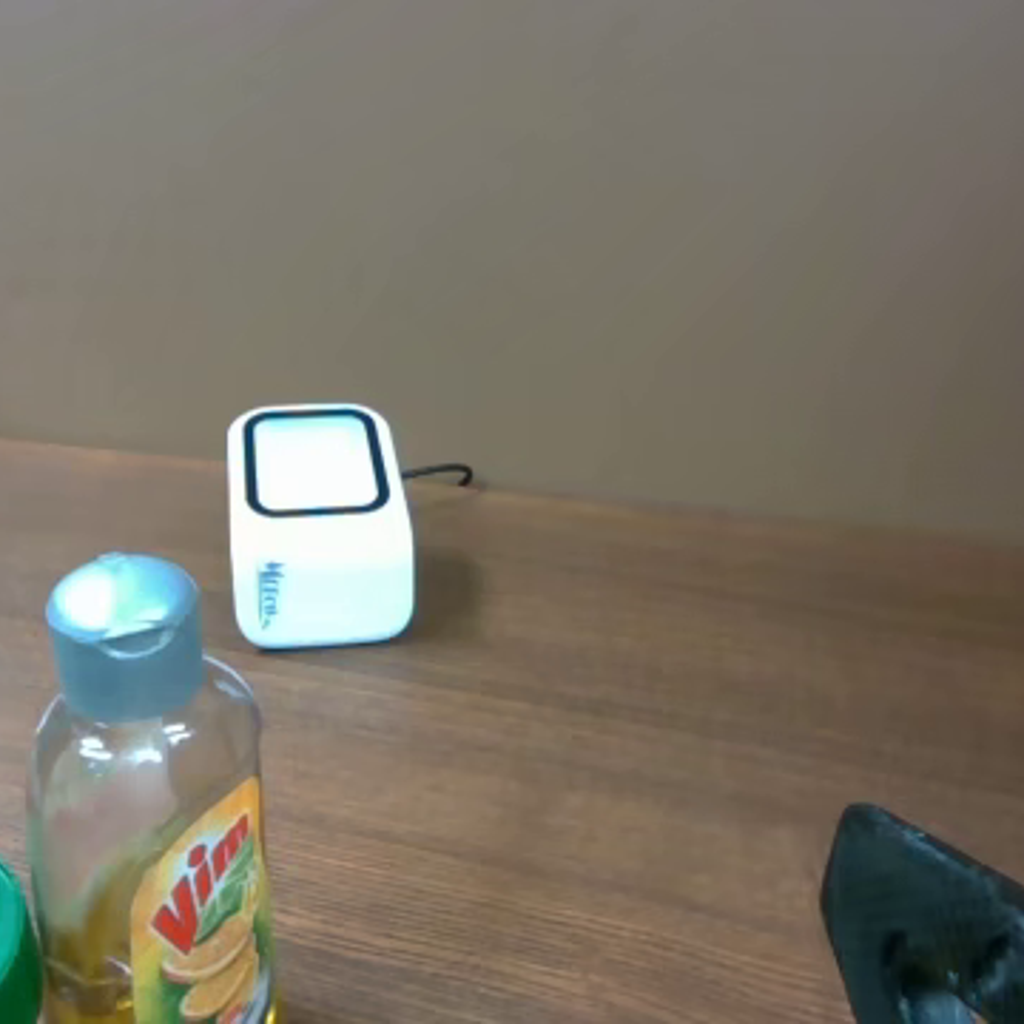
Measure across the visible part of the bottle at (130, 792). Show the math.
Actual span ≈ 5.1 cm
Endpoints: (29, 798), (259, 785)
Apparent span = √((259 − 29)² + (798 − 785)²) = 230 px
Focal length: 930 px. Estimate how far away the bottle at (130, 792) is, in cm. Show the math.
Distance from the camera = focal length × actual span / apparent span = 930 × 5.1 / 230 = 20.6 cm
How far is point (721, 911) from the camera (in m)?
0.320
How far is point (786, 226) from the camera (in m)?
0.529
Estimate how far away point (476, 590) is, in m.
0.519
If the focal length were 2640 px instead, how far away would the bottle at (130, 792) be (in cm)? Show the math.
Distance from the camera = focal length × actual span / apparent span = 2640 × 5.1 / 230 = 58.5 cm
